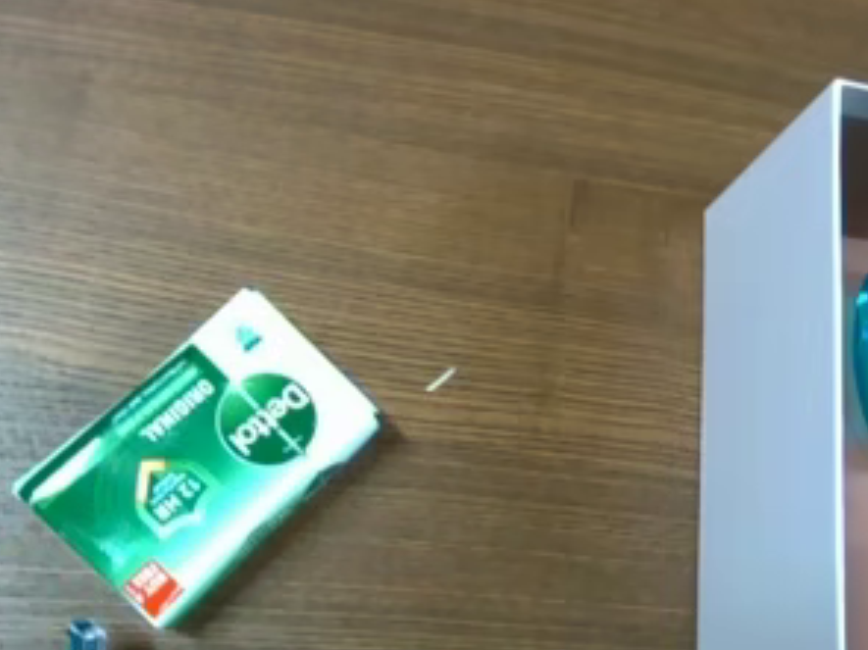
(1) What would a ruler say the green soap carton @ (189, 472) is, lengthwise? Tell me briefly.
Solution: It's about 8.4 cm long.
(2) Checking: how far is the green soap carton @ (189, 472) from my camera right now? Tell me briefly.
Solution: Somewhere near 26.5 cm.
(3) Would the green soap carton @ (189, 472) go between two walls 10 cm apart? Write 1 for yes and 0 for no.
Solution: 1
